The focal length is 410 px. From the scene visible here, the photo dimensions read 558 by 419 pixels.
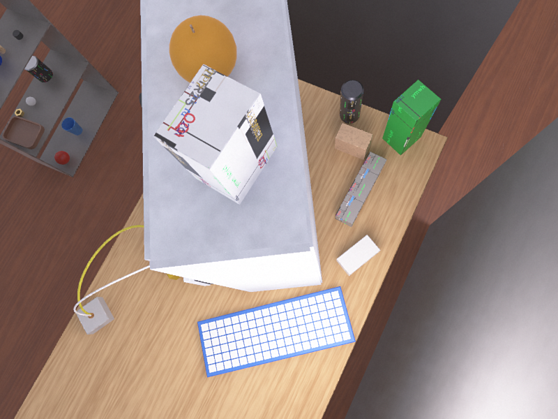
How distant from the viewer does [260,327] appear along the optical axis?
98.1 centimetres

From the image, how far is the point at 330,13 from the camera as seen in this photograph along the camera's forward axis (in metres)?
1.328

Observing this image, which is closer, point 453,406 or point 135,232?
point 453,406

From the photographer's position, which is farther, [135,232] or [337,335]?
[135,232]

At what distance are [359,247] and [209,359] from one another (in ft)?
1.448

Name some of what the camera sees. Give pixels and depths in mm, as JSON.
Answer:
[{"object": "keyboard", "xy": [275, 332], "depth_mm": 975}, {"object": "can", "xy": [351, 101], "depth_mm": 974}, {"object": "box", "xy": [410, 116], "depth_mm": 871}]

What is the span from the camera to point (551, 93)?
191.6 cm

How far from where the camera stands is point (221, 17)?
1.685 feet

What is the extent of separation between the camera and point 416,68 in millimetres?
1380

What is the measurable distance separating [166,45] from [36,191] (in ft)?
6.376

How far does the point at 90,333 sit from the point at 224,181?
32.75 inches

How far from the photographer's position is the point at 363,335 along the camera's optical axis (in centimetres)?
176.6

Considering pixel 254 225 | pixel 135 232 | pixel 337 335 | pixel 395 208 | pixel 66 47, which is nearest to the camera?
pixel 254 225

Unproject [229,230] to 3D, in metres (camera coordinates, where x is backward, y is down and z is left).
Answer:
(-0.448, 0.022, 0.053)

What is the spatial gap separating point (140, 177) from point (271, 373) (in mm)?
1393

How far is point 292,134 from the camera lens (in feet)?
1.528

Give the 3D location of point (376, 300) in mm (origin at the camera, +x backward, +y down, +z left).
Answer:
(-1793, 394, -425)

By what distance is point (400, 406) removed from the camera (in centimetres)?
96.5
